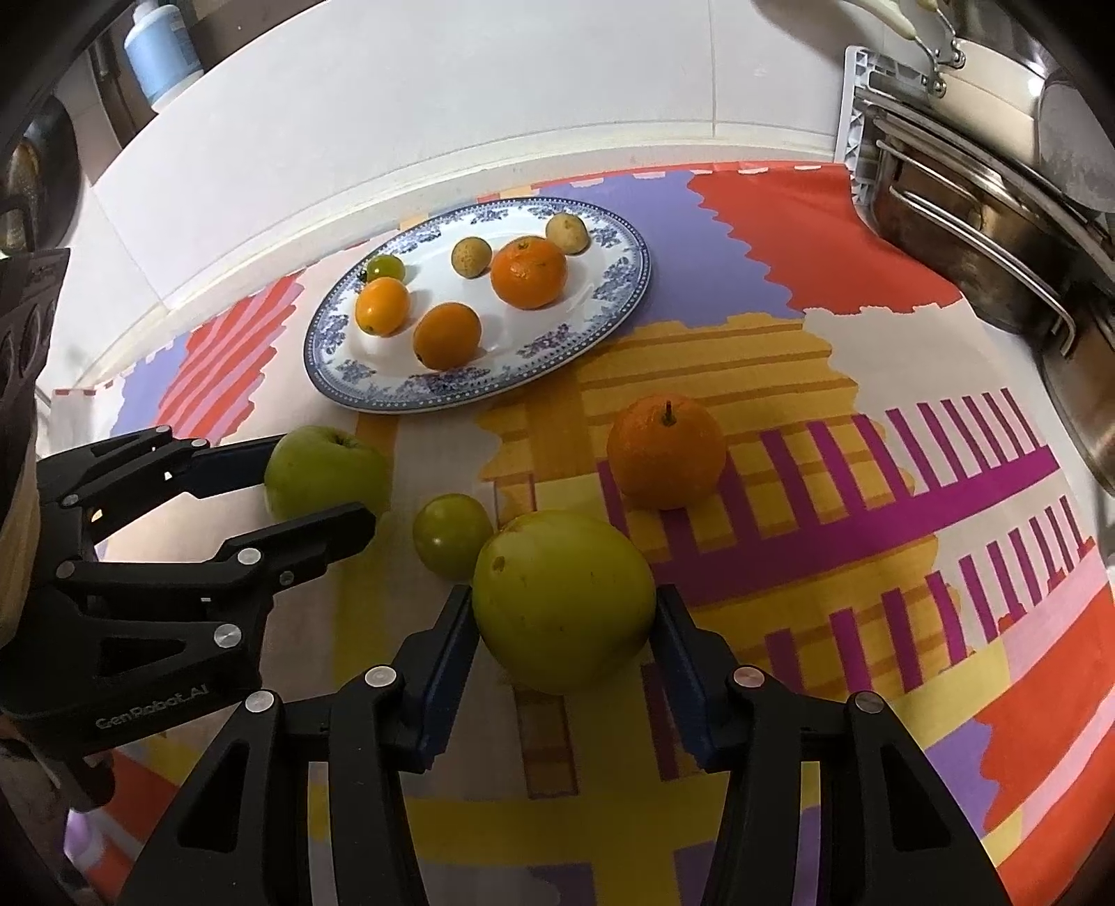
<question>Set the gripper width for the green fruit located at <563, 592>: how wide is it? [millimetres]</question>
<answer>44</answer>
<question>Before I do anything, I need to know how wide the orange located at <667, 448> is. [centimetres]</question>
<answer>4.1</answer>
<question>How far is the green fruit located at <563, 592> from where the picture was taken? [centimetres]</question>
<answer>9.2</answer>
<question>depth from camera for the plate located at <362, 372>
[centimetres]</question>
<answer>20.8</answer>
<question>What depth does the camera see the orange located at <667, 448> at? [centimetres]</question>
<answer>13.2</answer>
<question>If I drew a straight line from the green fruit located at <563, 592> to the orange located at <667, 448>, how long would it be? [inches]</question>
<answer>2.4</answer>
